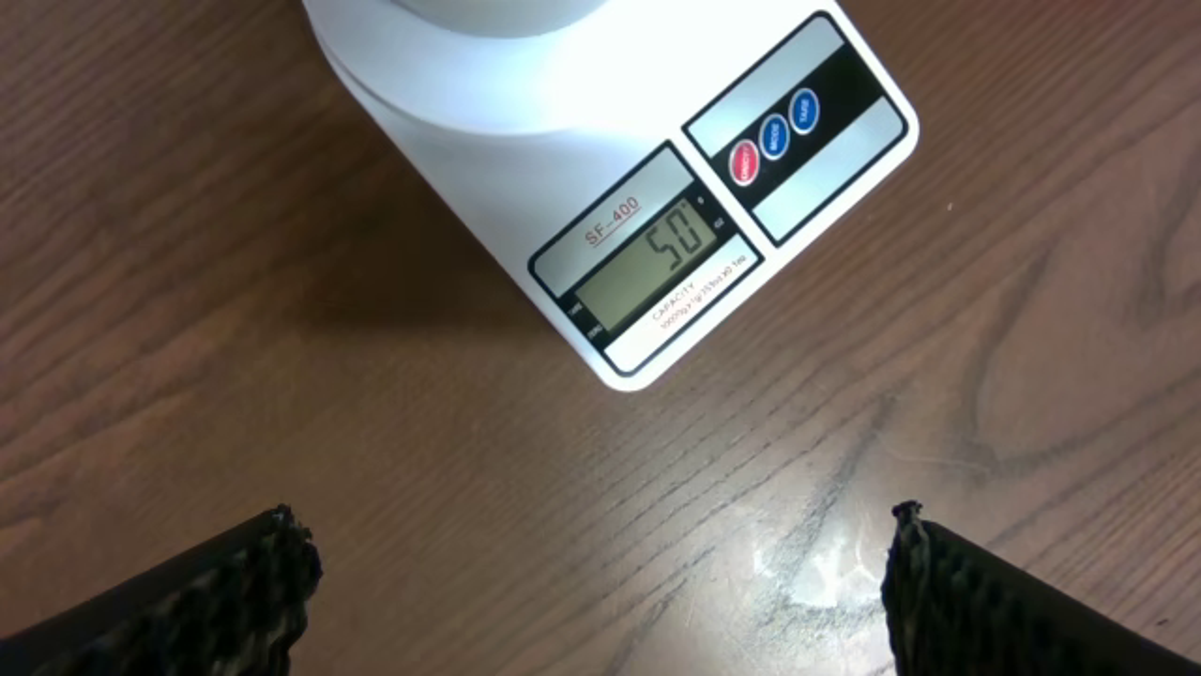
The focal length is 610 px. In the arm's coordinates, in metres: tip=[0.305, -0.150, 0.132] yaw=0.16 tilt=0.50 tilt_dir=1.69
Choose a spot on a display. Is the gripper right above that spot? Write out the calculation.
Display: at (648, 265)
Going straight down, the gripper lands at: (594, 441)
Offset right in the picture ≈ 0.018 m
Offset up in the picture ≈ 0.065 m
Picture right, in the arm's axes = (cos(yaw), sin(yaw)) = (cos(0.16), sin(0.16)) = (0.987, 0.159)
Picture up, in the arm's axes = (-sin(yaw), cos(yaw)) = (-0.159, 0.987)
Move = offset right · picture right + offset up · picture up = 0.018 · (0.987, 0.159) + 0.065 · (-0.159, 0.987) = (0.007, 0.067) m
Target = tip + move = (0.305, -0.150) + (0.007, 0.067) = (0.312, -0.083) m
Length of the move = √(0.007² + 0.067²) = 0.067 m
Lined up (within 0.02 m)? 0.067 ≥ 0.02, so no
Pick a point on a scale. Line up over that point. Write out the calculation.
Scale: at (648, 139)
Going straight down, the gripper lands at: (594, 441)
Offset right in the picture ≈ 0.018 m
Offset up in the picture ≈ 0.109 m
Picture right, in the arm's axes = (cos(yaw), sin(yaw)) = (cos(0.16), sin(0.16)) = (0.987, 0.159)
Picture up, in the arm's axes = (-sin(yaw), cos(yaw)) = (-0.159, 0.987)
Move = offset right · picture right + offset up · picture up = 0.018 · (0.987, 0.159) + 0.109 · (-0.159, 0.987) = (0.000, 0.110) m
Target = tip + move = (0.305, -0.150) + (0.000, 0.110) = (0.305, -0.040) m
Length of the move = √(0.000² + 0.110²) = 0.110 m
Lined up to begin with (within 0.02 m)? 0.110 ≥ 0.02, so no
